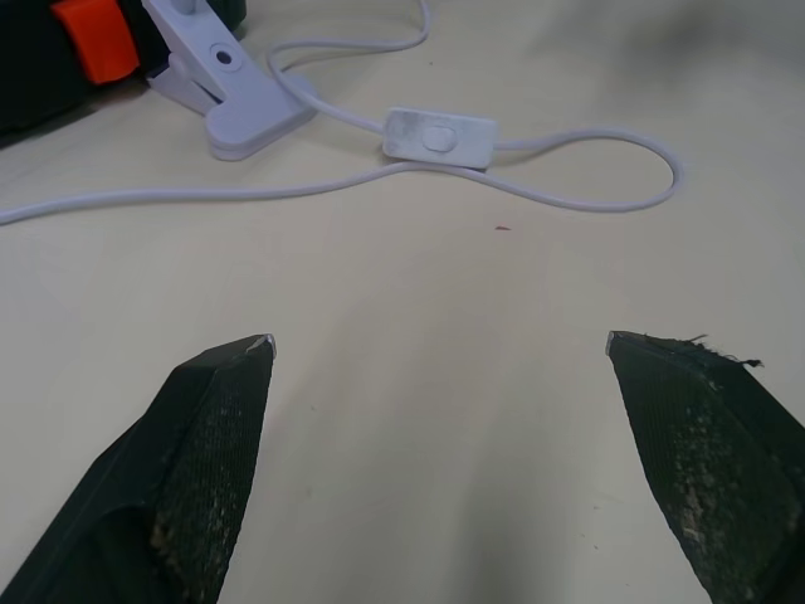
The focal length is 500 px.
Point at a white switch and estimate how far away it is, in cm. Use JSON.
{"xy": [432, 137], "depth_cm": 24.7}
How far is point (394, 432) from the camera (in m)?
0.167
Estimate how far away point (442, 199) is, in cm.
24.5
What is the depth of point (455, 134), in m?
0.246
